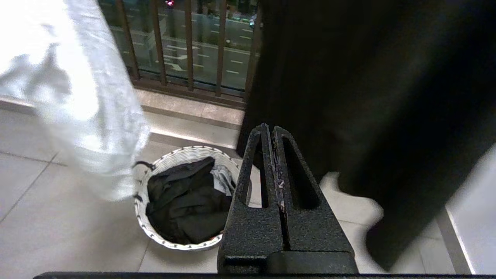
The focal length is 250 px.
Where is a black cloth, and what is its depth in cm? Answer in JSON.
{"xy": [188, 206], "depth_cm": 81.7}
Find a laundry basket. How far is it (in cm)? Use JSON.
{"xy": [190, 154], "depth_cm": 94.5}
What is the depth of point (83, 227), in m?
1.038
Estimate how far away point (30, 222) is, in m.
1.027
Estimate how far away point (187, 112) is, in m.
1.123
